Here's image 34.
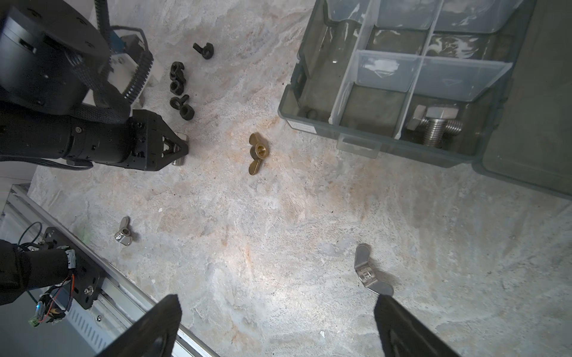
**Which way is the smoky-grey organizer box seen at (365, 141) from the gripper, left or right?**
Right.

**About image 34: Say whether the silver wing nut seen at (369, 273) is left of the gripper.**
No.

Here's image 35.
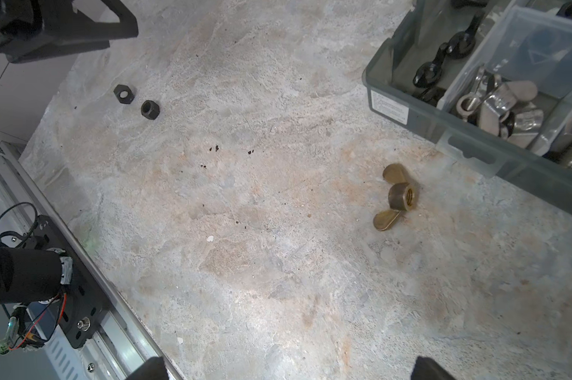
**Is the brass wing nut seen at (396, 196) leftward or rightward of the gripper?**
Right.

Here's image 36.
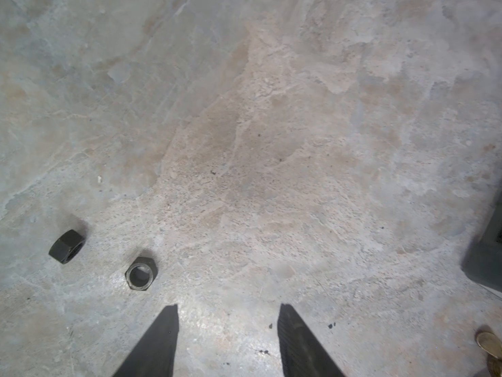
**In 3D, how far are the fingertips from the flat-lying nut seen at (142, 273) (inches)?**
Approx. 4.4 inches.

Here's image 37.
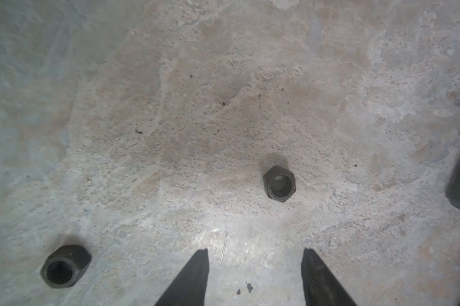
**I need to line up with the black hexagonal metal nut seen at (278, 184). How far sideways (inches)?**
0.7 inches right.

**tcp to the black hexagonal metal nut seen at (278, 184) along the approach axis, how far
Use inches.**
Approx. 2.1 inches.

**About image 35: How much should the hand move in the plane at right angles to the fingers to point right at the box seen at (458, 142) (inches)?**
5.0 inches right, then 2.2 inches up.

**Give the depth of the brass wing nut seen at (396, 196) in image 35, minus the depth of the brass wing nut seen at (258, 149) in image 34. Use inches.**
-2.7 inches.

